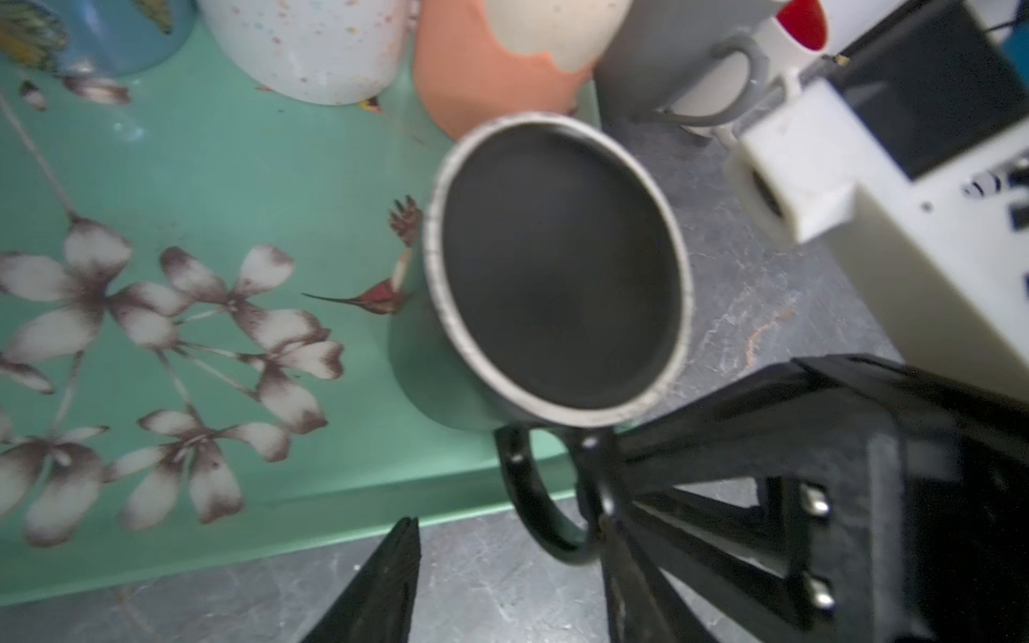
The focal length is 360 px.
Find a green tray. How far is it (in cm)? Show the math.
Location: (216, 168)
Opposite edges: (177, 53), (253, 557)
Size in pixels = √((253 - 177)² + (557 - 53)²) = 510 px
Actual size ≈ 19.3 cm
Depth = focal length × actual size / size in pixels = 360 × 19.3 / 510 = 13.6 cm
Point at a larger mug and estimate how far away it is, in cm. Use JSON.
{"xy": [541, 322], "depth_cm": 9.1}
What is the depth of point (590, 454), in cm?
9.2
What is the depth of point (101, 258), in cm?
13.0
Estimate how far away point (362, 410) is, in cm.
15.4
